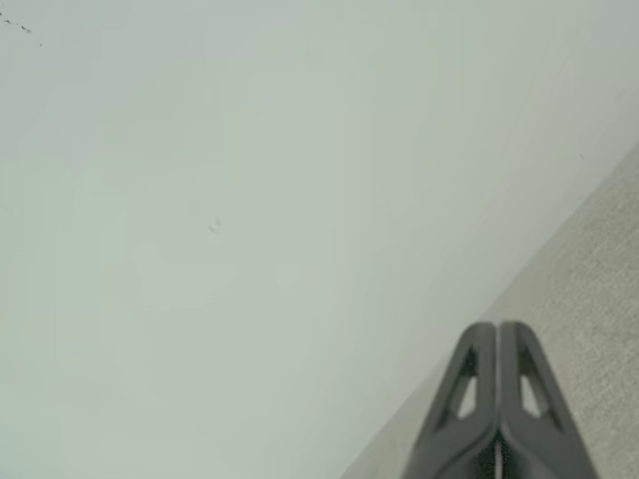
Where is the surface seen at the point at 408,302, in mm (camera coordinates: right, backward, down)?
(105, -724, 75)

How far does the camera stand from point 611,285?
30.9 centimetres

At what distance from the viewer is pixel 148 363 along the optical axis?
87.6cm

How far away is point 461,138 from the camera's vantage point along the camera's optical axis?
0.62 metres

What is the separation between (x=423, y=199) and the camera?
0.66m

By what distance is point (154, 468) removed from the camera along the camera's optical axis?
3.242 ft

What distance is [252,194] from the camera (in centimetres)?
71.2

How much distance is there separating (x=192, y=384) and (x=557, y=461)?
851mm

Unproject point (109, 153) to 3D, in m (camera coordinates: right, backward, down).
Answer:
(-0.216, -0.737, -0.089)

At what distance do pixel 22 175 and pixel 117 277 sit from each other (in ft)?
0.48

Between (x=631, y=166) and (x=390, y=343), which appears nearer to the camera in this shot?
(x=631, y=166)

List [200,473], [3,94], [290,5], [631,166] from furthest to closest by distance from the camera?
1. [200,473]
2. [3,94]
3. [290,5]
4. [631,166]

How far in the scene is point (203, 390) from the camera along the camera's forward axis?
876mm

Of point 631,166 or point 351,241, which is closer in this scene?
point 631,166

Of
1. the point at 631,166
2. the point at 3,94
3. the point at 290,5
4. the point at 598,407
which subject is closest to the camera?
the point at 598,407

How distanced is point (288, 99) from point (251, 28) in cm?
7.1

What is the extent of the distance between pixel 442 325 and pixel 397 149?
225 mm

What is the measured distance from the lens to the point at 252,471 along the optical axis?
938 mm

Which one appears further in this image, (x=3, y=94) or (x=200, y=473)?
(x=200, y=473)

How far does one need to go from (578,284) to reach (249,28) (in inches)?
16.55

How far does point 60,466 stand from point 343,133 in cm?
73.5

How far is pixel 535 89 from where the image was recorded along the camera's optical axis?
0.57 meters

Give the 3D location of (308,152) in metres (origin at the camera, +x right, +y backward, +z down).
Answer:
(-0.008, -0.672, -0.091)
